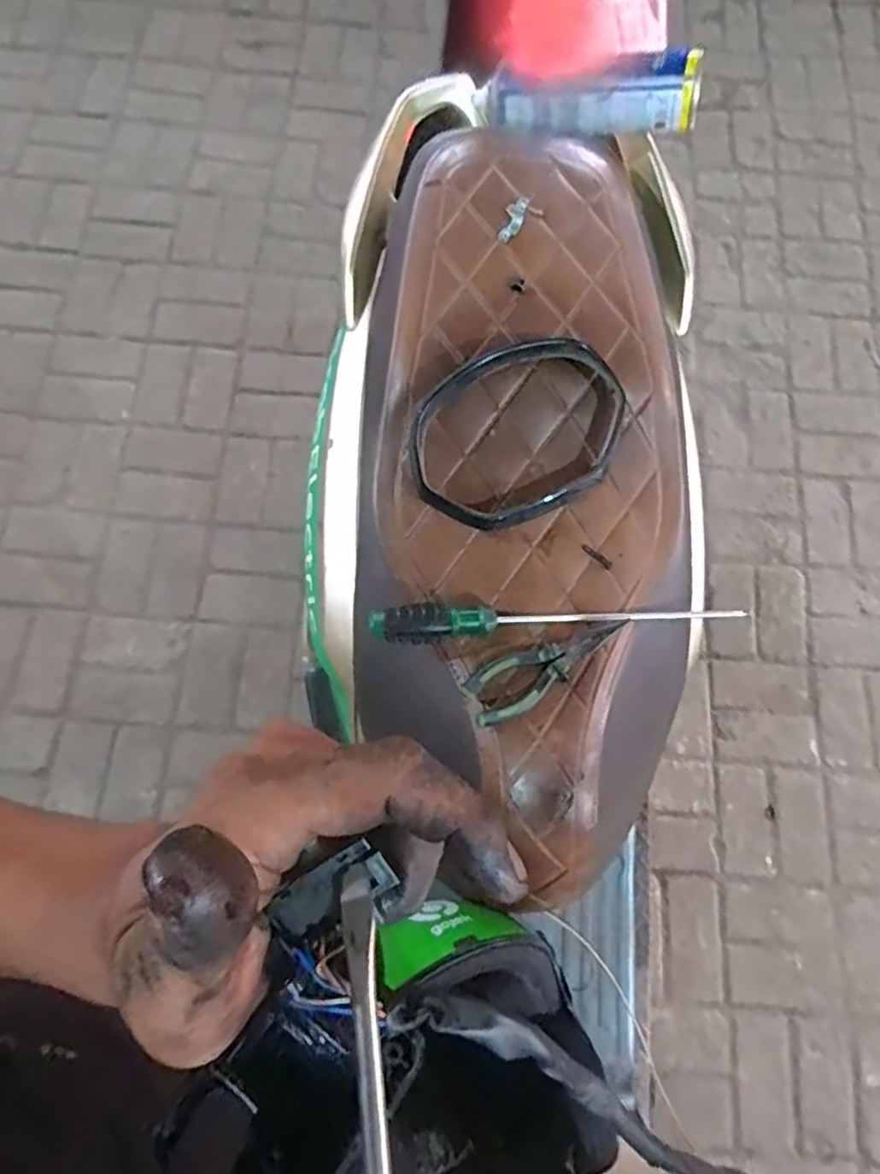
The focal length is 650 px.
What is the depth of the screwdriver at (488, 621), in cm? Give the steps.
Opposite edges: (370, 616), (749, 616)
Real size parallel to the image plane ≈ 33.8 cm
Size in pixels = 749 − 370 = 379 px
Depth = focal length × real size ÷ size in pixels = 650 × 33.8 ÷ 379 = 58.0 cm
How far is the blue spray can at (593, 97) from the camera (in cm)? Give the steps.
Opposite edges: (485, 99), (699, 89)
Real size parallel to the image plane ≈ 22.0 cm
Size in pixels = √((699 − 485)² + (99 − 89)²) = 214 px
Depth = focal length × real size ÷ size in pixels = 650 × 22.0 ÷ 214 = 66.8 cm
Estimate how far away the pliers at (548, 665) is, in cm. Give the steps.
Opposite edges: (464, 693), (624, 624)
Real size parallel to the image plane ≈ 14.8 cm
Size in pixels = √((624 − 464)² + (693 − 624)²) = 174 px
Depth = focal length × real size ÷ size in pixels = 650 × 14.8 ÷ 174 = 55.3 cm
